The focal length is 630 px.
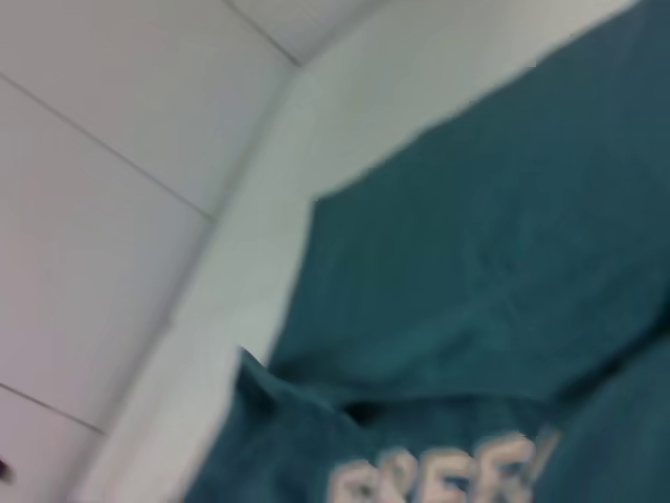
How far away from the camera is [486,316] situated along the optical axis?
1.347 feet

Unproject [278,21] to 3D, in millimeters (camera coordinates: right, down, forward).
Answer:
(-114, -425, 1169)

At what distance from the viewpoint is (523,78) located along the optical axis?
1.788 feet

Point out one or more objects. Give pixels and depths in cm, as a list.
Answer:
- shirt (492, 241): 45.2 cm

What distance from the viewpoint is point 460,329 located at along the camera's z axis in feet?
1.389

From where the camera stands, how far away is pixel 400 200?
0.589 m

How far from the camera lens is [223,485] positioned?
523 millimetres

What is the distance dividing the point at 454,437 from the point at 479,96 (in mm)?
337

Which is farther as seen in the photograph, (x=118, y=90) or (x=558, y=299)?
(x=118, y=90)

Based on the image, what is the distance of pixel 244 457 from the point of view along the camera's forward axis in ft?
1.729

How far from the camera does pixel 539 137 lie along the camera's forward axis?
481 millimetres

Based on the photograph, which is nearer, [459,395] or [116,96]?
[459,395]

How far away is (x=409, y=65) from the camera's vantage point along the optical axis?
771 millimetres

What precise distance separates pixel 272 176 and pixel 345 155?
195 mm

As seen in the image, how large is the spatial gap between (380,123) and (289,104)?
377 millimetres

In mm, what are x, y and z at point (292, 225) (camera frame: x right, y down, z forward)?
(-58, -34, 760)

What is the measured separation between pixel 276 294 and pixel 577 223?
1.183 ft

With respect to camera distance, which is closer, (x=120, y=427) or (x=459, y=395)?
(x=459, y=395)
